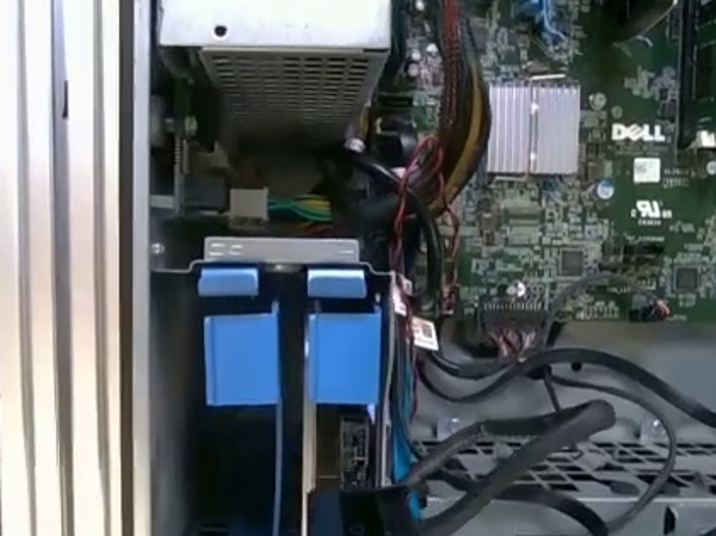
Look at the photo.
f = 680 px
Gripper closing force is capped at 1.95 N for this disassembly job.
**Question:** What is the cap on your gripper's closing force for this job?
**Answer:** My gripper's closing force is capped at 1.95 N.

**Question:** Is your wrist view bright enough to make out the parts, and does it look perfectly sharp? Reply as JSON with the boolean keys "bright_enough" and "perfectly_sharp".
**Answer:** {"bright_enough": true, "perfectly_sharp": false}

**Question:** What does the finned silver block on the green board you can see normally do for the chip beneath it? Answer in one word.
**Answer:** Cooling

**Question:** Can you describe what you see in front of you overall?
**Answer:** I'm looking into an open computer case with a green circuit board at the upper right and a perforated metal box at the top. Below the box are two bright blue plastic pieces in a dark bay, and black cables run across the lower right. Pale ridged metal strips fill the left side.

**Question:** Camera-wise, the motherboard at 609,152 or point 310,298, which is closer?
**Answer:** point 310,298

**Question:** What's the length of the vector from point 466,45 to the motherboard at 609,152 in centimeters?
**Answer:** 11.8 cm

